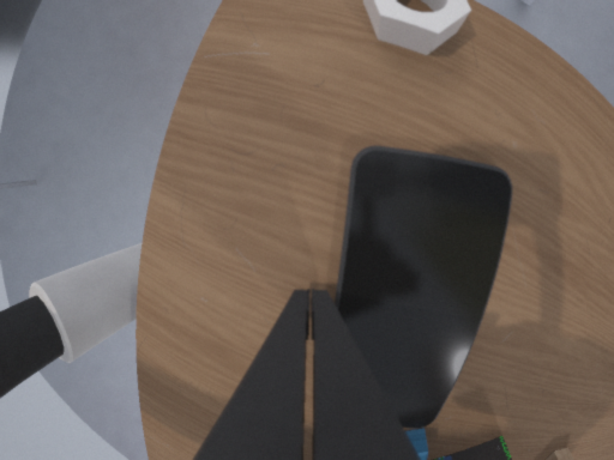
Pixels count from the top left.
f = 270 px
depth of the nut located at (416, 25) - 2.8in.
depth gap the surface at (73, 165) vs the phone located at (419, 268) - 46.6in.
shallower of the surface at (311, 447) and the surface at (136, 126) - The surface at (311, 447).
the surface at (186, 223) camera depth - 4.9in.
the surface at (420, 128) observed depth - 3.8in.
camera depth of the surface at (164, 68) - 40.9in.
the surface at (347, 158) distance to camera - 4.1in.
